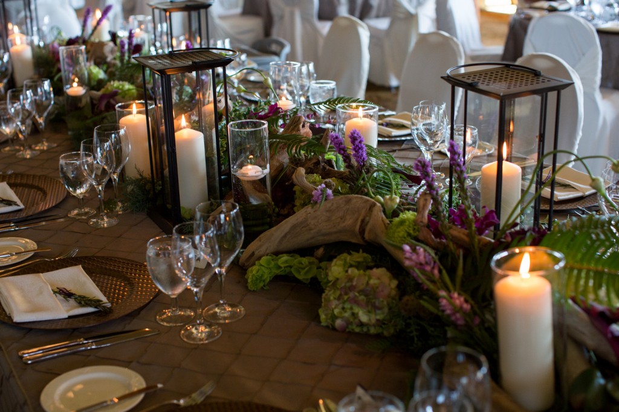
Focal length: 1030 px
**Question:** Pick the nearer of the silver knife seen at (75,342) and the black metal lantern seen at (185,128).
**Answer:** the silver knife

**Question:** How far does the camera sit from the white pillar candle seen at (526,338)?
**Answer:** 1.41 metres

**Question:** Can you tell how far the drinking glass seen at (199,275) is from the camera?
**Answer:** 1.62 metres

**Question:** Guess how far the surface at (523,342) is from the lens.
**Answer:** 1.41 metres

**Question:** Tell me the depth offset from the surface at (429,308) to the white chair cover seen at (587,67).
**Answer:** 2.09 metres

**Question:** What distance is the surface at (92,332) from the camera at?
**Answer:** 1.69 metres

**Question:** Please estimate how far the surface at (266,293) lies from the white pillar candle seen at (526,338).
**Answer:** 0.53 metres

